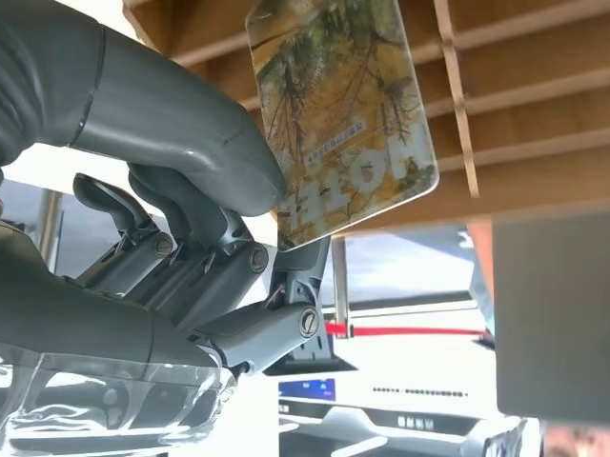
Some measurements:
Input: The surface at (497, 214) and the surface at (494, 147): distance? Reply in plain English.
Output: The segment joining the surface at (497, 214) and the surface at (494, 147) has a length of 3.8 cm.
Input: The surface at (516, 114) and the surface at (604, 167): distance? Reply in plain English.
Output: The segment joining the surface at (516, 114) and the surface at (604, 167) has a length of 4.5 cm.
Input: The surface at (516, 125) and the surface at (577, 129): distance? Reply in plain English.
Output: The segment joining the surface at (516, 125) and the surface at (577, 129) has a length of 2.2 cm.
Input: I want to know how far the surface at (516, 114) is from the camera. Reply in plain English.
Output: In this image, the depth of the surface at (516, 114) is roughly 17.8 cm.
